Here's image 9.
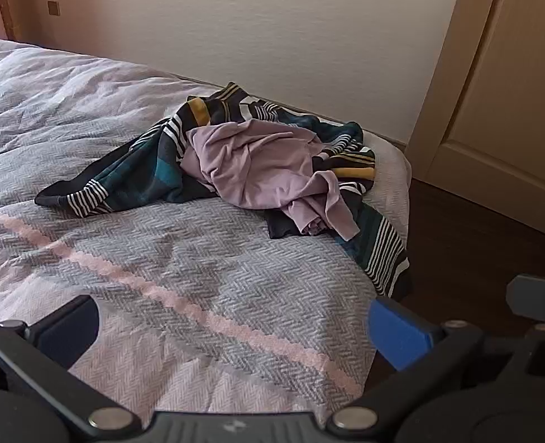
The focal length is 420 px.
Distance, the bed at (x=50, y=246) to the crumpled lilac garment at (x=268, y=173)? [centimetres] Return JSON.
{"estimate_cm": 36.2}
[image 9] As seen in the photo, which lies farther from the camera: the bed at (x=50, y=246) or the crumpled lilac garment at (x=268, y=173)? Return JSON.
{"estimate": "crumpled lilac garment"}
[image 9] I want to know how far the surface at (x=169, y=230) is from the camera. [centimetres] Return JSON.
{"estimate_cm": 61.6}
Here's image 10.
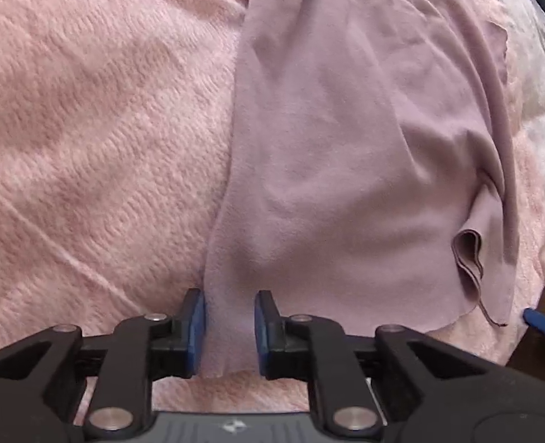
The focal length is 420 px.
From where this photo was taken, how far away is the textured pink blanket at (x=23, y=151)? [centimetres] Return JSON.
{"estimate_cm": 12.6}
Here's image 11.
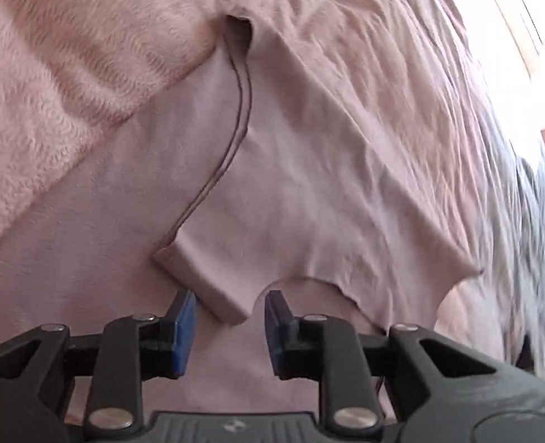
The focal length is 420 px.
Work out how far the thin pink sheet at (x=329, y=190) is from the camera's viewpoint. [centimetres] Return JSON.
{"estimate_cm": 29.9}
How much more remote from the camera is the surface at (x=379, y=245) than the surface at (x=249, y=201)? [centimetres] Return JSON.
{"estimate_cm": 8.6}
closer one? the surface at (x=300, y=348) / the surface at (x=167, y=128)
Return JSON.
{"estimate": "surface at (x=300, y=348)"}
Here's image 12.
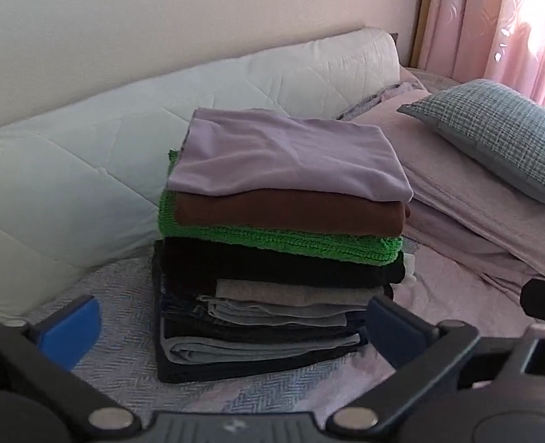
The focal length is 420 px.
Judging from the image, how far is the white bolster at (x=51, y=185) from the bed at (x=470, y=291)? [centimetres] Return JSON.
{"estimate_cm": 75.6}
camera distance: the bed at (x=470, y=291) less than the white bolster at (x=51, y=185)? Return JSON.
{"estimate": false}
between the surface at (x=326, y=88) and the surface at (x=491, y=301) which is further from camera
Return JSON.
{"estimate": "surface at (x=326, y=88)"}
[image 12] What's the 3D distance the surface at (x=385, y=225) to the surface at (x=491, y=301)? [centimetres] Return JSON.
{"estimate_cm": 42.7}
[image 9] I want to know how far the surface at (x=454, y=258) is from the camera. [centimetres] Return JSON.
{"estimate_cm": 145.6}
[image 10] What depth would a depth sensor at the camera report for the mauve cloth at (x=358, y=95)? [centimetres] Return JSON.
{"estimate_cm": 21.8}
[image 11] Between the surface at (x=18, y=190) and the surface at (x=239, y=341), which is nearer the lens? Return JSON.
{"estimate": "surface at (x=18, y=190)"}
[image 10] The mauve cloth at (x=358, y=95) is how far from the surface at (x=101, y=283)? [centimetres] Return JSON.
{"estimate_cm": 16.1}
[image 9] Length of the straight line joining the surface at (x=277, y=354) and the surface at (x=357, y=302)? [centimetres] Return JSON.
{"estimate_cm": 13.3}
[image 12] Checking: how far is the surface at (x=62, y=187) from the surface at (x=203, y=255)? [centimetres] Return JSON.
{"estimate_cm": 29.7}
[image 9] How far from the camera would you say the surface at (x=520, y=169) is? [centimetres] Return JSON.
{"estimate_cm": 146.1}
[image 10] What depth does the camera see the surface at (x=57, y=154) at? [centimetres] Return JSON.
{"estimate_cm": 13.3}
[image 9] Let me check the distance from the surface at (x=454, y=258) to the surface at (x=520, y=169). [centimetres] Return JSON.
{"estimate_cm": 46.6}
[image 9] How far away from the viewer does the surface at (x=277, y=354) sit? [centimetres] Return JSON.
{"estimate_cm": 50.0}
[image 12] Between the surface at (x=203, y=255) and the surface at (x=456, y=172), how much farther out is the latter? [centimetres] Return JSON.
{"estimate_cm": 32.0}
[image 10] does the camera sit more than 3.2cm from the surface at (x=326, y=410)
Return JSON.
{"estimate": true}
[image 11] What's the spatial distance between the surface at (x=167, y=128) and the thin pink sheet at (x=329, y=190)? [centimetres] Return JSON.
{"estimate_cm": 13.2}
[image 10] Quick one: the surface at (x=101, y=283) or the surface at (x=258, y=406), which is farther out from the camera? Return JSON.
{"estimate": "surface at (x=258, y=406)"}
